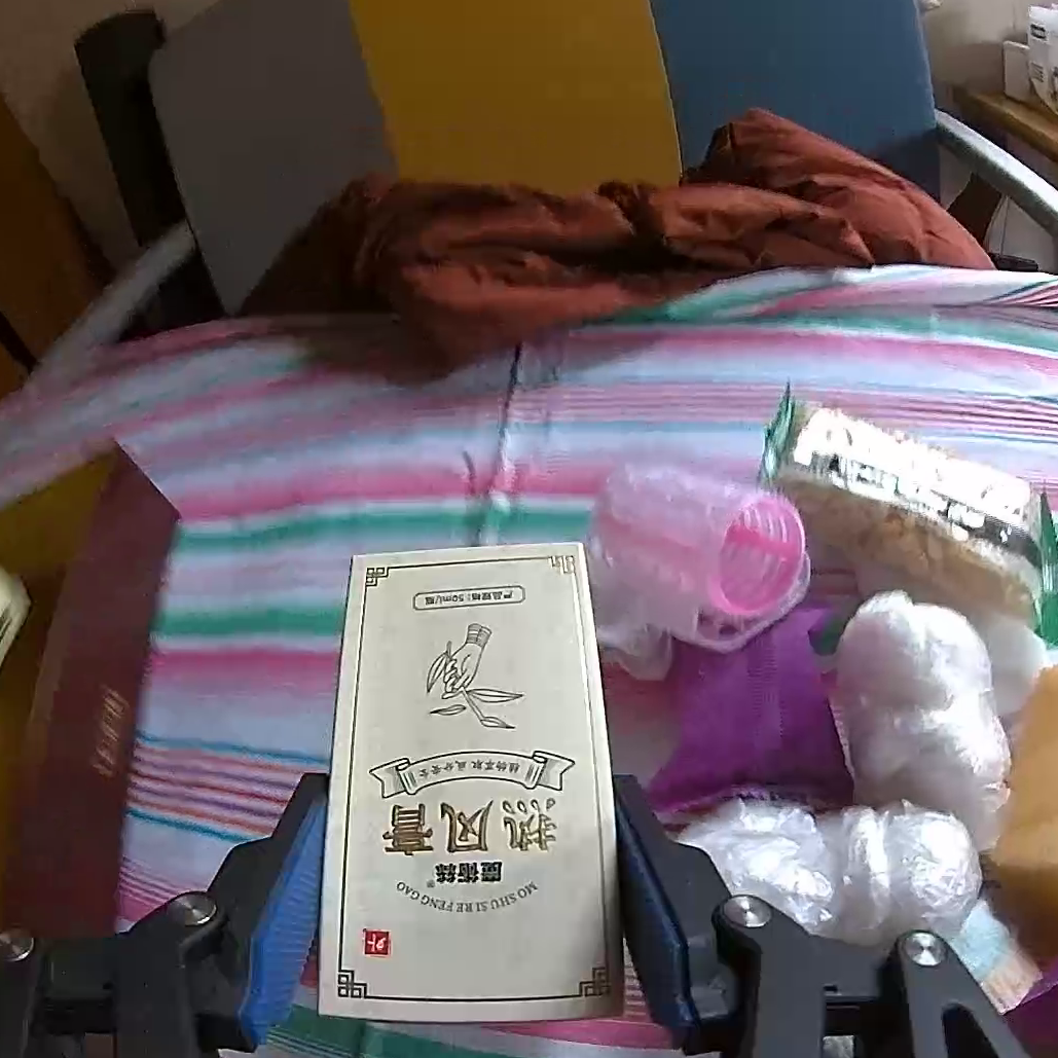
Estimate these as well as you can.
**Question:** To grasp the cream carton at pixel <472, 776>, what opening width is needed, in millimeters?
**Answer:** 50 millimeters

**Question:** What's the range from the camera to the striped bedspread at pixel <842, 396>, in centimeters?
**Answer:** 23 centimeters

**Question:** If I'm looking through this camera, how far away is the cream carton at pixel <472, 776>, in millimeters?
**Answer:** 106 millimeters

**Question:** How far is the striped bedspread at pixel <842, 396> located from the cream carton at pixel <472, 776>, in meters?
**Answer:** 0.24 meters

